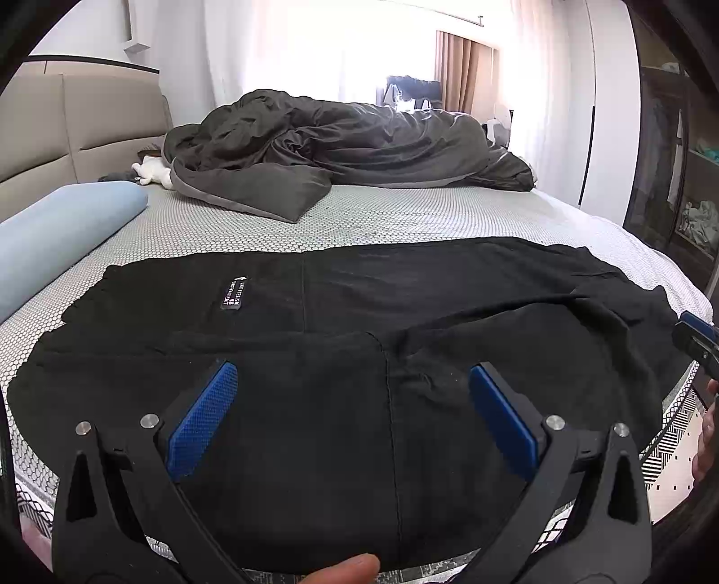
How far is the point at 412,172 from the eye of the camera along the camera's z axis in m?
1.07

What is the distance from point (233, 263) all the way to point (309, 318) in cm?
18.5

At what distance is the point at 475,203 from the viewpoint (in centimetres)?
94.1

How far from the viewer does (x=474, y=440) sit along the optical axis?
17.8cm

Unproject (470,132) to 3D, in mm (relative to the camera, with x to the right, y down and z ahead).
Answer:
(616, -810, 1199)

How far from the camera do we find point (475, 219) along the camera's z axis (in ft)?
2.51

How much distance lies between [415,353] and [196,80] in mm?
2555

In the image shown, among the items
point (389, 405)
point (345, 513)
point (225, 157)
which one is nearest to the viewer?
point (345, 513)

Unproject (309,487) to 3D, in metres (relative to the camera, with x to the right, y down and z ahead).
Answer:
(-0.029, 0.134, 0.148)

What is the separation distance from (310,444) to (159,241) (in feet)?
1.88

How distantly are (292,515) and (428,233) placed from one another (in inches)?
24.09

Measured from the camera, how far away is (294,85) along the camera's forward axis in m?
1.81

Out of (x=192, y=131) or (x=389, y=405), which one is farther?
(x=192, y=131)

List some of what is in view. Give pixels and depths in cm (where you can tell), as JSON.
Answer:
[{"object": "black pants", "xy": [360, 341], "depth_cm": 27.6}, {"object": "bed", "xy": [405, 215], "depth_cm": 72.2}, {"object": "duvet", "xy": [342, 148], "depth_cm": 97.0}, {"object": "pillow", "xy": [59, 233]}]

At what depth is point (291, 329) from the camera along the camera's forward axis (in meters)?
0.29

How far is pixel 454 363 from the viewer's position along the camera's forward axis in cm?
25.1

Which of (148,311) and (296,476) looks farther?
(148,311)

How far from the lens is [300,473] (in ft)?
0.51
